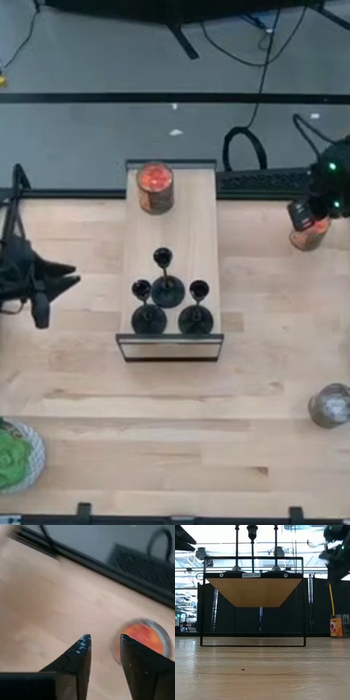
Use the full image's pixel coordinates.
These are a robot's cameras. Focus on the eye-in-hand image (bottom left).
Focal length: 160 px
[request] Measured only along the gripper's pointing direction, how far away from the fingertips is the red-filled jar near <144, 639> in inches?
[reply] 3.9 inches.
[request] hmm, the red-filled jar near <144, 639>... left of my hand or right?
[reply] Right.
